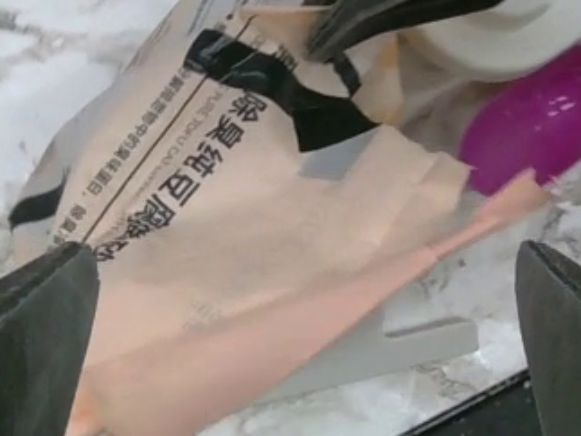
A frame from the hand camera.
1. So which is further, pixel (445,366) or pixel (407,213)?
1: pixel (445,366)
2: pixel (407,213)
1
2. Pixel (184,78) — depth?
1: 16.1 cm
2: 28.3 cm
2
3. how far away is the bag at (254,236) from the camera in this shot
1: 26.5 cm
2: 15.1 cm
1
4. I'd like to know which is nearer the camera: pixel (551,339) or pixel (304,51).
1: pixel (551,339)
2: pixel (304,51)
1
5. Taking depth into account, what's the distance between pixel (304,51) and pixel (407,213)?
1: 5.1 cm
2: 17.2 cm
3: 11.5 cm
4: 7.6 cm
4
